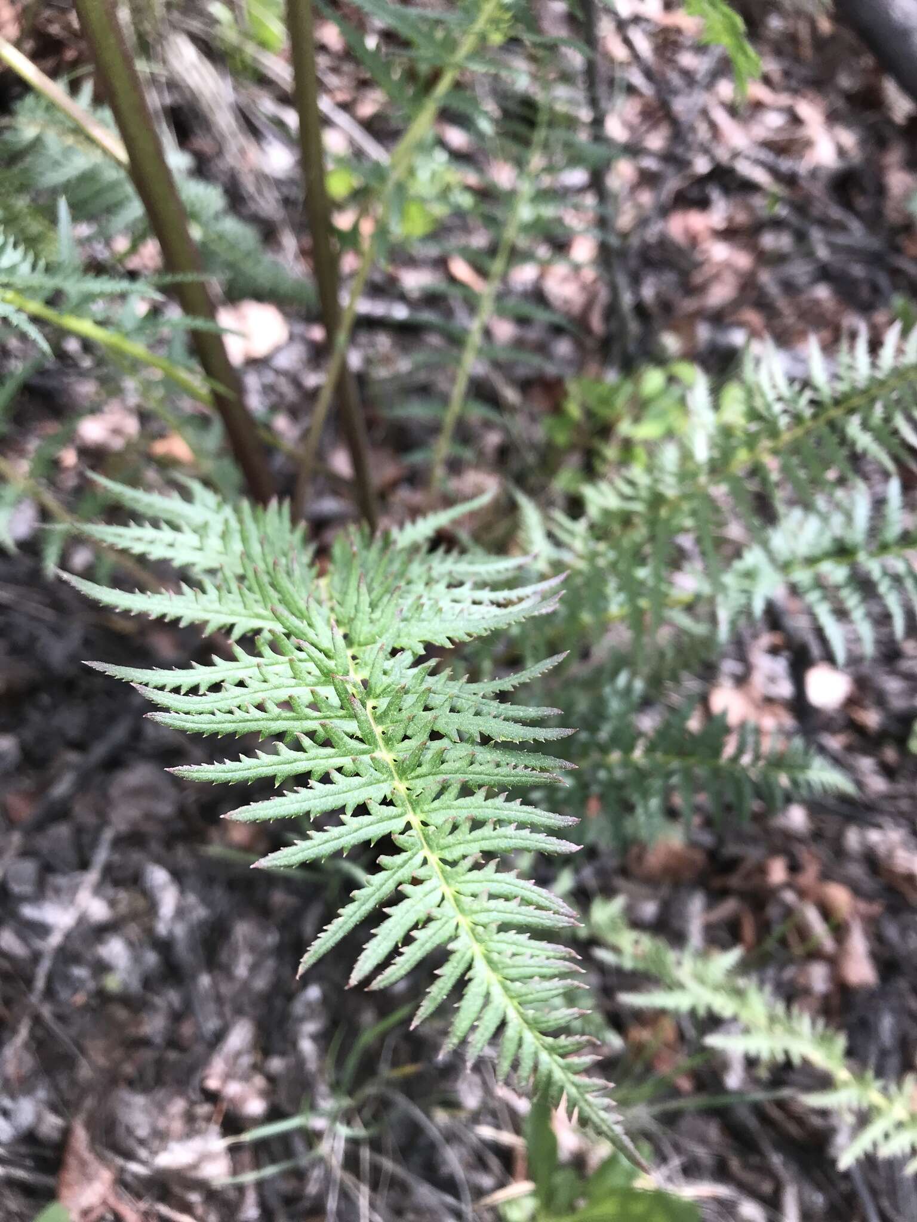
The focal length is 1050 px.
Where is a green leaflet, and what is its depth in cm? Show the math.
Pixel: (382, 755)
Opposite edges: (196, 487), (631, 1151)
Size in pixels = sqrt((631 - 196)^2 + (1151 - 487)^2) = 794 px
Actual size ≈ 15.3 cm
Depth = focal length * actual size / size in pixels = 1050 * 15.3 / 794 = 20.2 cm
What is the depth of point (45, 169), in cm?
29.1
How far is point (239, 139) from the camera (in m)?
0.393
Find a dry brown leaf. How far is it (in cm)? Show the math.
Pixel: (667, 861)
Opposite edges: (627, 861), (705, 861)
Size in pixels = 705 - 627 = 78 px
Actual size ≈ 2.7 cm
Depth = focal length * actual size / size in pixels = 1050 * 2.7 / 78 = 36.3 cm
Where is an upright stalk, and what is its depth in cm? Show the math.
Pixel: (488, 303)
Opposite edges: (429, 487), (543, 105)
Size in pixels = sqrt((543 - 429)^2 + (487 - 105)^2) = 399 px
Actual size ≈ 13.1 cm
Depth = focal length * actual size / size in pixels = 1050 * 13.1 / 399 = 34.5 cm
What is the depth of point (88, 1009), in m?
0.290
